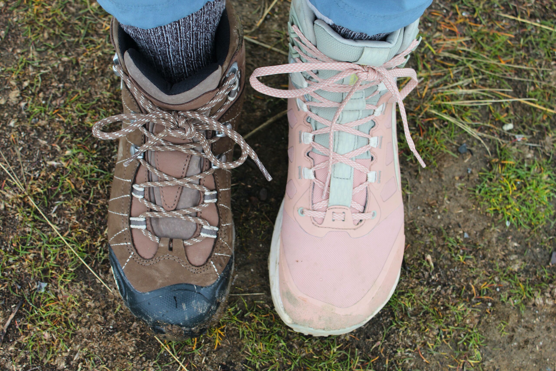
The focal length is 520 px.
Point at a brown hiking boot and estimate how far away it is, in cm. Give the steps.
Pixel: (176, 184)
Endpoints: (168, 337), (229, 6)
Span in the image = √((229 − 168)² + (337 − 6)²) = 337 px
True span ≈ 27.5 cm
Depth = focal length × true span / span in the image = 520 × 27.5 / 337 = 42.4 cm
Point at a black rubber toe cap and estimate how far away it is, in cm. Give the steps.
Pixel: (174, 302)
Endpoints: (121, 296), (218, 306)
Span in the image = √((218 − 121)² + (306 − 296)²) = 98 px
True span ≈ 8.0 cm
Depth = focal length × true span / span in the image = 520 × 8.0 / 98 = 42.4 cm
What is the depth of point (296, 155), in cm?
45.2
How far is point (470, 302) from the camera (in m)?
0.504
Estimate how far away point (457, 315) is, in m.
0.499
